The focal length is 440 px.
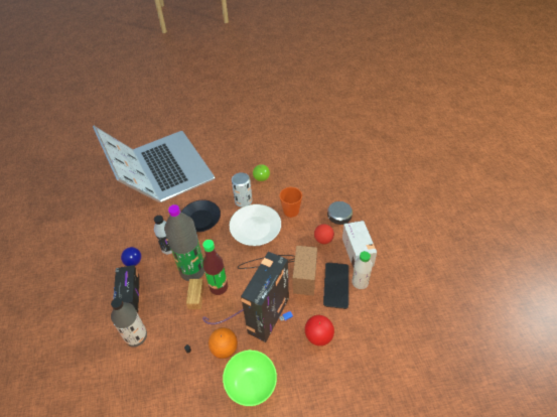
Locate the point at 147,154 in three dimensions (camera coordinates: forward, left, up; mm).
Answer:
(1813, 554, 227)

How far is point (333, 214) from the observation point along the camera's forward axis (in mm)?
1551

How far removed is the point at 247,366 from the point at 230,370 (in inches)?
2.03

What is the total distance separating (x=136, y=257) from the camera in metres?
1.43

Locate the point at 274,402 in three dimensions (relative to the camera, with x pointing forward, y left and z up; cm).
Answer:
(119.6, 1.3, -50.2)

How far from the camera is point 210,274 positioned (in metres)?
1.31

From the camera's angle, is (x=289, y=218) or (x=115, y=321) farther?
(x=289, y=218)

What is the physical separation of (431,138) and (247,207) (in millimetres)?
827

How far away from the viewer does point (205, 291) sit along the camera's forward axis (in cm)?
140.6

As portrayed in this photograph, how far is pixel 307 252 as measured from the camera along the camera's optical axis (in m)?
1.38

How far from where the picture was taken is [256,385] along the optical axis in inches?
48.01

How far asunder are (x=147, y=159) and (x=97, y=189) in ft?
0.77

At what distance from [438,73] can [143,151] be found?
1.44 meters

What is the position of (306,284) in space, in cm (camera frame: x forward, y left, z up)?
(134.4, -8.1, -22.4)

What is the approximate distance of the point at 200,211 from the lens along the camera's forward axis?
161.6 cm

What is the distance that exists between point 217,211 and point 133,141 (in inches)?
23.41

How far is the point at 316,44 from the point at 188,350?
5.761 ft

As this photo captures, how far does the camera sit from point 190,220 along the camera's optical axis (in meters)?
1.28

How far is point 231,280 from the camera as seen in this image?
56.31 inches
